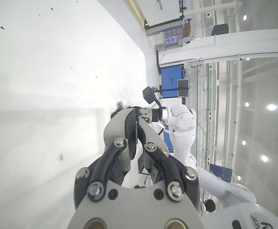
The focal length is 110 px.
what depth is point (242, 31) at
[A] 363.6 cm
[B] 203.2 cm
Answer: [A]
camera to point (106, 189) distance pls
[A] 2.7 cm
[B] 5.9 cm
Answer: [B]
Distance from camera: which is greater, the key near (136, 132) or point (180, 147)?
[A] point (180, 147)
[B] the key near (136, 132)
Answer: [A]
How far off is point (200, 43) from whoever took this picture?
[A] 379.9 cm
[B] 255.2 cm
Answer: [A]
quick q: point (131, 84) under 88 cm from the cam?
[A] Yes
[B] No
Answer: [A]
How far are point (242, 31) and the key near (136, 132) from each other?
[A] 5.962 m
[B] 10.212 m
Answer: [A]
